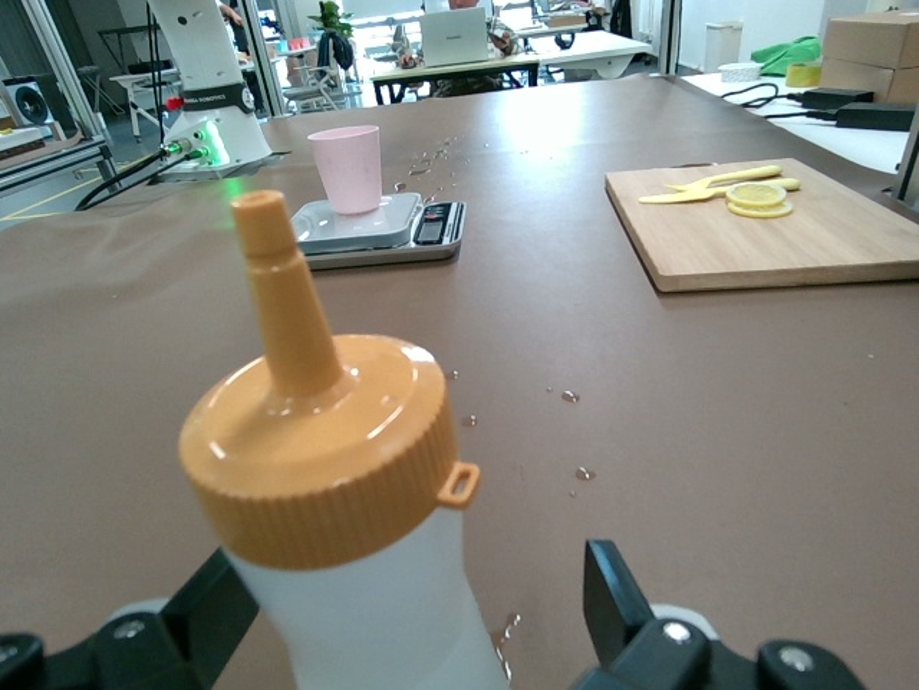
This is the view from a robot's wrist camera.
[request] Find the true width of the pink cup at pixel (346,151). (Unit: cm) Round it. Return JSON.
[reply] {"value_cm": 7}
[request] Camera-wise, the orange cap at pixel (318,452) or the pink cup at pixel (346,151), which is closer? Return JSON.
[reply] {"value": "orange cap"}
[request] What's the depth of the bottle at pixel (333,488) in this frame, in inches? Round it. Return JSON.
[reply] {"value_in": 4}
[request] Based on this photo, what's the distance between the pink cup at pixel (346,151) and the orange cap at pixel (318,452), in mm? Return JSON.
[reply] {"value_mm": 537}
